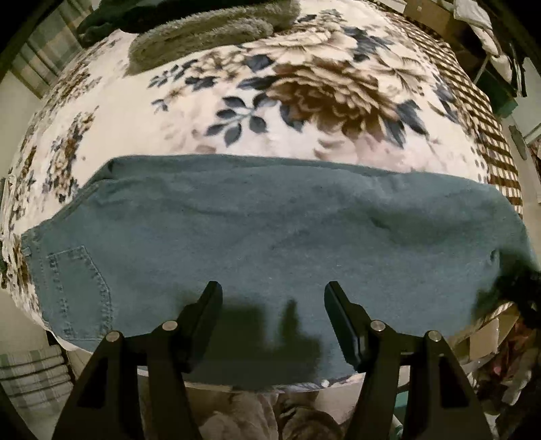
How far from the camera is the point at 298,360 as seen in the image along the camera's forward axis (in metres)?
0.170

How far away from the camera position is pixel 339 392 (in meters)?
0.533

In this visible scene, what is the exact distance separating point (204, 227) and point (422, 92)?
0.364 metres

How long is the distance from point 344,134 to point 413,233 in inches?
5.09

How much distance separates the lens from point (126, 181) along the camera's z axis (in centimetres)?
20.2

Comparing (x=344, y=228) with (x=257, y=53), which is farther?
(x=257, y=53)

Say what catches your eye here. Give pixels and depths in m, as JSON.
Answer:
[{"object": "floral blanket", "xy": [237, 102], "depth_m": 0.213}]

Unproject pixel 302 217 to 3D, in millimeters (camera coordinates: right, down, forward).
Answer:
(29, -11, 193)

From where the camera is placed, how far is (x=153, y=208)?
201 mm

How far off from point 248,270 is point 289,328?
2.67 inches

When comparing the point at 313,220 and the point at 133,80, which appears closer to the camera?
the point at 313,220

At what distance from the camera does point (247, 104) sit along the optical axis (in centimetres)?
21.1

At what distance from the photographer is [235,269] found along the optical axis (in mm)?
193

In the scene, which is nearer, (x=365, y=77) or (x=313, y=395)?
(x=365, y=77)

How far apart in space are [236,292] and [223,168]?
125 mm

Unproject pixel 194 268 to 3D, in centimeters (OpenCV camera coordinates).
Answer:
(-7.7, 3.9, 19.5)

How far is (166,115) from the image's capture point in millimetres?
219

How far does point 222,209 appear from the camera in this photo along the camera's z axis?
0.651ft
